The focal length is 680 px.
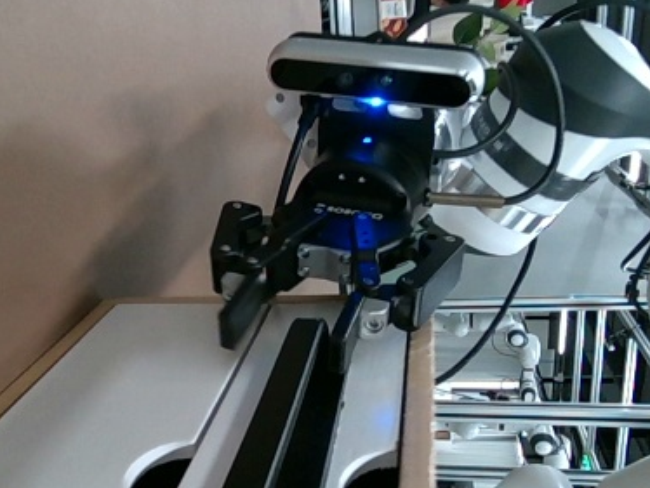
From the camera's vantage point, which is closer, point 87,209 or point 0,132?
point 0,132

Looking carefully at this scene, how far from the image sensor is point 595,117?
45.5 centimetres

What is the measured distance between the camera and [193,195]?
24.47 inches

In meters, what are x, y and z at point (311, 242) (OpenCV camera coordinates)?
(-0.008, 0.000, 0.380)

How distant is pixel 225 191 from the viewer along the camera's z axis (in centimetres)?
71.3

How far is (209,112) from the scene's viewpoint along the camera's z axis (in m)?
0.672

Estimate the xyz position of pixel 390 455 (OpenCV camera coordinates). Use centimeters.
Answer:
(2.6, 8.5, 26.7)

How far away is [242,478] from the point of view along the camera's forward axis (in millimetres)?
209

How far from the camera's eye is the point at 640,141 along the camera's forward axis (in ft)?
1.544

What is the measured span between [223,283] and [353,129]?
0.113m

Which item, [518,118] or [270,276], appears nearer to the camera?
[270,276]

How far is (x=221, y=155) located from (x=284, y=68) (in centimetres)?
35.3

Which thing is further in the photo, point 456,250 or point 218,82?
point 218,82

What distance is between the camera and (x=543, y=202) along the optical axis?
487 mm

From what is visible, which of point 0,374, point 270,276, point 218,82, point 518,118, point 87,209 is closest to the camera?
point 0,374

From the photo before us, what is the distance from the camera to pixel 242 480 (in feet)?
0.683

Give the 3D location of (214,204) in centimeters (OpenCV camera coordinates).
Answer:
(-11.2, -3.9, 67.8)

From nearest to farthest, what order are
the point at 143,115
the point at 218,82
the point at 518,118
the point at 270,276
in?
the point at 270,276, the point at 518,118, the point at 143,115, the point at 218,82

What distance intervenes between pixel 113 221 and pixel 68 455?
207 mm

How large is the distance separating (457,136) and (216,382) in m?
0.236

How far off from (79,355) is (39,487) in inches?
4.66

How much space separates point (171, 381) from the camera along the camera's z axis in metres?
0.342

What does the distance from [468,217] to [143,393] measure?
274mm
